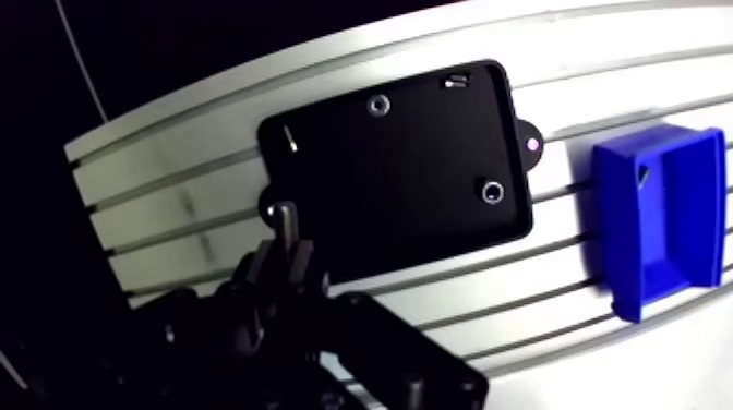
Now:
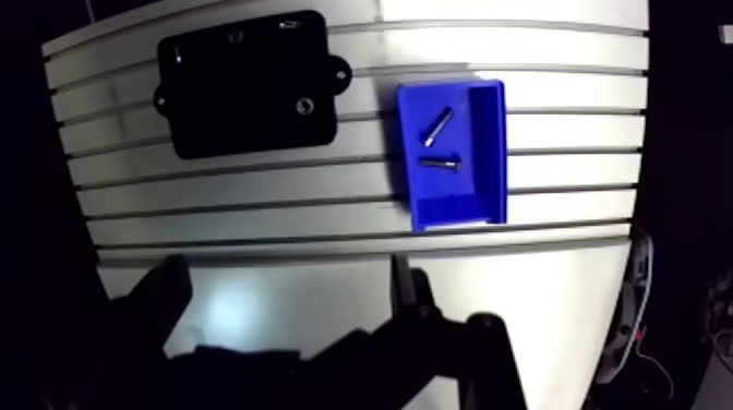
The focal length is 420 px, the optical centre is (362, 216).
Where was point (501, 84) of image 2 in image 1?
[719, 133]
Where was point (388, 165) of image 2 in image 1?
[584, 246]
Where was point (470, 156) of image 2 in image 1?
[663, 216]
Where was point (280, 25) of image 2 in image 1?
[446, 84]
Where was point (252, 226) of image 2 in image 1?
hidden
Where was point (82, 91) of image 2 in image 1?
[137, 205]
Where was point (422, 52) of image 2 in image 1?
[612, 103]
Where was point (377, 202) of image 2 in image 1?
[571, 291]
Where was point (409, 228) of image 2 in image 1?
[608, 311]
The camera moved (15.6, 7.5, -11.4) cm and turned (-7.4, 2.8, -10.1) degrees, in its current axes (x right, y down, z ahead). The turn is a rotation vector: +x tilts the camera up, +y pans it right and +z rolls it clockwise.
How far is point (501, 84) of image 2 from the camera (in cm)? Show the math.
Same point in image 1: (719, 133)
Lens distortion: too large to triangulate
Depth by eye ≈ 36.2 cm
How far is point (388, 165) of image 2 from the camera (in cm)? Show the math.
Same point in image 1: (584, 246)
Lens distortion: too large to triangulate
Depth by eye ≈ 47.9 cm
